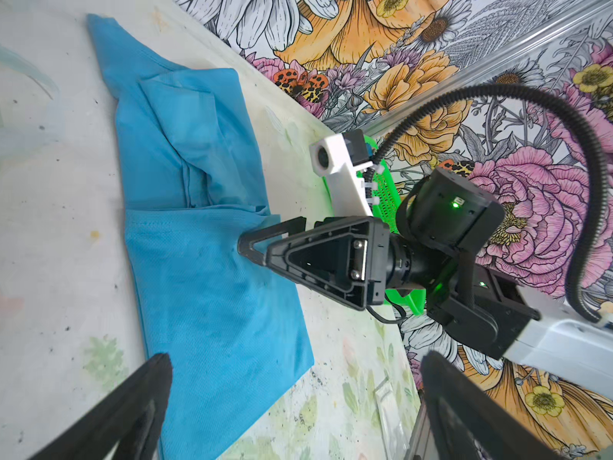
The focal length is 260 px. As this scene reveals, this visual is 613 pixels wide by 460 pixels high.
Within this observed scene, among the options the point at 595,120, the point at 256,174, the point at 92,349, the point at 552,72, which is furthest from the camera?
the point at 552,72

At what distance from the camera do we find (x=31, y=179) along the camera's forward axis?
0.163m

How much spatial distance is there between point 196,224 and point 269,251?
0.092 m

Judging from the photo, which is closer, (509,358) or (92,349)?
(92,349)

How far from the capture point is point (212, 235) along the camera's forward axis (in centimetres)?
23.9

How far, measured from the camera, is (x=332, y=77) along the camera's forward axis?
23.10 inches

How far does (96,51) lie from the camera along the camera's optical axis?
0.225 meters

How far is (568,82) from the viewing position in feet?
1.957

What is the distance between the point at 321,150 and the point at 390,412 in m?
0.478

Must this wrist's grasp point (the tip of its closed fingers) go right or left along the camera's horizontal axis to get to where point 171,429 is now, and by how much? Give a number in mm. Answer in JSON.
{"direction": "left", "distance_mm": 93}

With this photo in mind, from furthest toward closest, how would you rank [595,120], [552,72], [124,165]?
1. [552,72]
2. [595,120]
3. [124,165]

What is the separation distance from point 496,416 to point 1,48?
0.320 metres

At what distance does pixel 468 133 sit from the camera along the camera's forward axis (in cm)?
69.7

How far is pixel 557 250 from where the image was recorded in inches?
23.60

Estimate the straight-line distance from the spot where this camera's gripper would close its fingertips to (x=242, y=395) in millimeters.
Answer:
177

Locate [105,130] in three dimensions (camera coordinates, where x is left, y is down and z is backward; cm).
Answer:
(17.2, -7.9, -21.2)

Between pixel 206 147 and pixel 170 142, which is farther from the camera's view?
pixel 206 147

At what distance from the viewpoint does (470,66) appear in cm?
66.8

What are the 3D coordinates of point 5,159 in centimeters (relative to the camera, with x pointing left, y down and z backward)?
(18.9, -4.1, -15.5)

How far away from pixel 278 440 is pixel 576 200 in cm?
74.7

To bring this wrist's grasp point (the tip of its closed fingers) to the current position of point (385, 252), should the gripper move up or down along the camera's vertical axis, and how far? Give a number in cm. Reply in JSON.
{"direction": "up", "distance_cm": 3.1}

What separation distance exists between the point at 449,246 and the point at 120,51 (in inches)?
14.18

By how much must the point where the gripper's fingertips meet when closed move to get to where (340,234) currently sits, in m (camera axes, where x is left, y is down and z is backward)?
(-0.028, -0.045, -0.097)

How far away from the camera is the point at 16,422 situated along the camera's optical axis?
0.432 ft

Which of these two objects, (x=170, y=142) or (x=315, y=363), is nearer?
(x=170, y=142)

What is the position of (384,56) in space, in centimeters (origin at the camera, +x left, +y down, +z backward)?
(-17.3, -36.2, -57.1)

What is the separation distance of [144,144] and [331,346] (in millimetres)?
347
